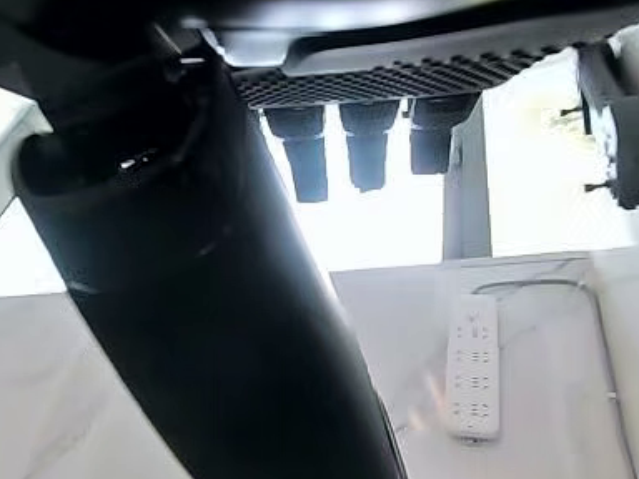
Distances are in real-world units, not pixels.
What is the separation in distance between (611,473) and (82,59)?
70.3 cm

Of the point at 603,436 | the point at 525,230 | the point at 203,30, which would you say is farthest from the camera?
the point at 525,230

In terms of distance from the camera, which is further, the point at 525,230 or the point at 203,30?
the point at 525,230

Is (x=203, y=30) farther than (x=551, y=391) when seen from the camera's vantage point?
No

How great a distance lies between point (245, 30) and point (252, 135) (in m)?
0.014

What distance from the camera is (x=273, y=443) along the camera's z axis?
73 millimetres

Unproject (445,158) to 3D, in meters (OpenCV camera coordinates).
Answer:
(0.041, -0.027, 0.167)

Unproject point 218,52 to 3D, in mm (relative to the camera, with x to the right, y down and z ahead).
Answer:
(-13, -24, 63)

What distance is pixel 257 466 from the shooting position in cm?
7.4

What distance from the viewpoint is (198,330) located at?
64 millimetres

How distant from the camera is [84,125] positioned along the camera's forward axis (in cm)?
5.7

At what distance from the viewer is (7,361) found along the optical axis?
1.009 metres

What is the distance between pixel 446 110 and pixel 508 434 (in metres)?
0.623

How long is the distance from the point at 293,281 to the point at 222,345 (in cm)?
1.3

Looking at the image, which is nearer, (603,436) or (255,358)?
(255,358)

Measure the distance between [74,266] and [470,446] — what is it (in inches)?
27.11

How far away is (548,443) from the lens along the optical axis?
2.062 feet

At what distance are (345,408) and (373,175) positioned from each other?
9.9cm

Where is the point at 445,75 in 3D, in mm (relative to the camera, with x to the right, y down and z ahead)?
(20, -26, 80)

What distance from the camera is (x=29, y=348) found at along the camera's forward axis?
1011mm

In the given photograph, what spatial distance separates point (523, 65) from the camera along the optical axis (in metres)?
0.074

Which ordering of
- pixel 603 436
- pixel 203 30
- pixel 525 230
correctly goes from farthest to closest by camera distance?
pixel 525 230 → pixel 603 436 → pixel 203 30

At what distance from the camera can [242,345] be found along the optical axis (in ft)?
0.219
